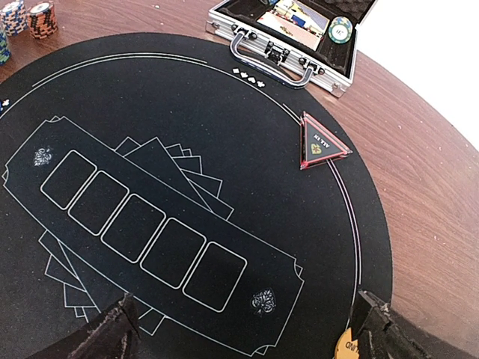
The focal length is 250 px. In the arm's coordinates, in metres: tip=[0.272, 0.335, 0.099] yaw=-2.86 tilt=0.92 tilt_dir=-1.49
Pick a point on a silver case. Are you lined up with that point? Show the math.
Silver case: pixel (292, 37)
Going straight down, the gripper lands at: (217, 307)
Offset right in the image ≈ 0.082 m
Offset up in the image ≈ 0.313 m
Image right, in the arm's axes = (cos(yaw), sin(yaw)) = (cos(-2.86), sin(-2.86)) = (-0.961, -0.278)
Image up, in the arm's axes = (-sin(yaw), cos(yaw)) = (0.278, -0.961)
Move = offset right × image right + offset up × image up = 0.082 × (-0.961, -0.278) + 0.313 × (0.278, -0.961) = (0.008, -0.324) m
New position = tip + move = (0.272, 0.335) + (0.008, -0.324) = (0.280, 0.011) m
Length of the move = √(0.008² + (-0.324)²) = 0.324 m
Lined up (within 0.02 m)? 0.324 ≥ 0.02, so no
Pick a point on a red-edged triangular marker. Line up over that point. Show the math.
Red-edged triangular marker: pixel (320, 143)
Going straight down, the gripper lands at: (217, 307)
Offset right in the image ≈ 0.101 m
Offset up in the image ≈ 0.153 m
Image right, in the arm's axes = (cos(yaw), sin(yaw)) = (cos(-2.86), sin(-2.86)) = (-0.961, -0.278)
Image up, in the arm's axes = (-sin(yaw), cos(yaw)) = (0.278, -0.961)
Move = offset right × image right + offset up × image up = 0.101 × (-0.961, -0.278) + 0.153 × (0.278, -0.961) = (-0.055, -0.175) m
New position = tip + move = (0.272, 0.335) + (-0.055, -0.175) = (0.217, 0.160) m
Length of the move = √((-0.055)² + (-0.175)²) = 0.183 m
Lined up before moving (within 0.02 m)? 0.183 ≥ 0.02, so no
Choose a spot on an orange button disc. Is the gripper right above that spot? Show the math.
Orange button disc: pixel (346, 345)
Going straight down, the gripper lands at: (217, 307)
Offset right in the image ≈ 0.109 m
Offset up in the image ≈ -0.042 m
Image right, in the arm's axes = (cos(yaw), sin(yaw)) = (cos(-2.86), sin(-2.86)) = (-0.961, -0.278)
Image up, in the arm's axes = (-sin(yaw), cos(yaw)) = (0.278, -0.961)
Move = offset right × image right + offset up × image up = 0.109 × (-0.961, -0.278) + (-0.042) × (0.278, -0.961) = (-0.116, 0.010) m
New position = tip + move = (0.272, 0.335) + (-0.116, 0.010) = (0.156, 0.345) m
Length of the move = √((-0.116)² + 0.010²) = 0.116 m
Lined up (within 0.02 m)? 0.116 ≥ 0.02, so no
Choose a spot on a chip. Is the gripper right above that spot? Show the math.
Chip: pixel (340, 30)
Going straight down, the gripper lands at: (217, 307)
Offset right in the image ≈ 0.185 m
Offset up in the image ≈ 0.393 m
Image right, in the arm's axes = (cos(yaw), sin(yaw)) = (cos(-2.86), sin(-2.86)) = (-0.961, -0.278)
Image up, in the arm's axes = (-sin(yaw), cos(yaw)) = (0.278, -0.961)
Move = offset right × image right + offset up × image up = 0.185 × (-0.961, -0.278) + 0.393 × (0.278, -0.961) = (-0.069, -0.429) m
New position = tip + move = (0.272, 0.335) + (-0.069, -0.429) = (0.203, -0.094) m
Length of the move = √((-0.069)² + (-0.429)²) = 0.435 m
Lined up (within 0.02 m)? 0.435 ≥ 0.02, so no
